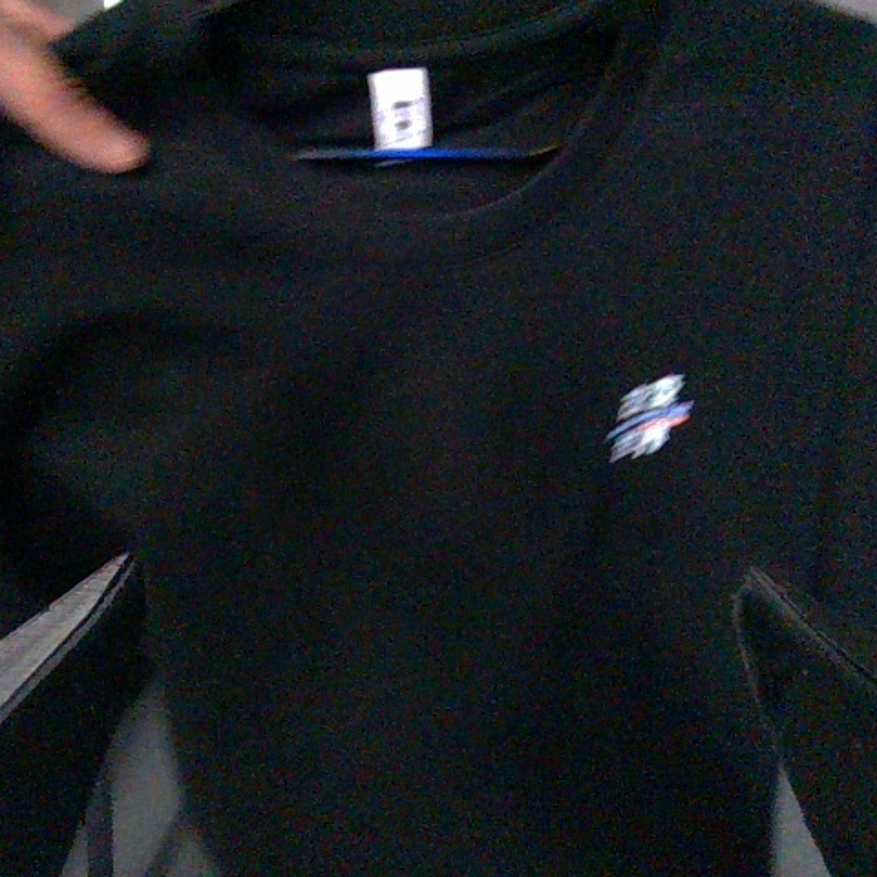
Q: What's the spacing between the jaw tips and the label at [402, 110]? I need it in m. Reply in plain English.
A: Approximately 0.203 m.
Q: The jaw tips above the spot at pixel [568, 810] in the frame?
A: Yes.
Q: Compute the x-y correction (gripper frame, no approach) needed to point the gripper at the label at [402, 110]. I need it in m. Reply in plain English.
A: Move the gripper 0.003 m to the right and 0.043 m up.
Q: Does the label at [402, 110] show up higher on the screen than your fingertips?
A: Yes.
